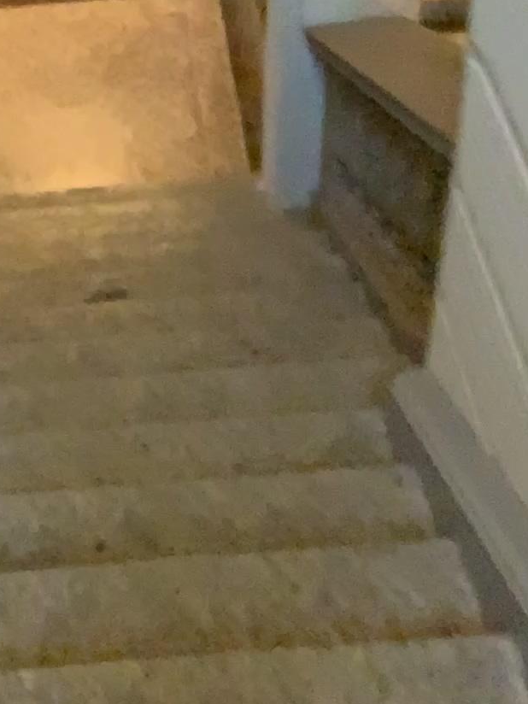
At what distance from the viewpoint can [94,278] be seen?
4819mm

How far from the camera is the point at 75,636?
8.48 feet

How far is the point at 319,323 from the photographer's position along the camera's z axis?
14.2ft

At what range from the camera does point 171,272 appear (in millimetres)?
4863

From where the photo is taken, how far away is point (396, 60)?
13.6 feet

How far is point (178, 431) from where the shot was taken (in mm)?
3516

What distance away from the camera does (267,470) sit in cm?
328

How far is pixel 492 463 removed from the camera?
2.77 meters
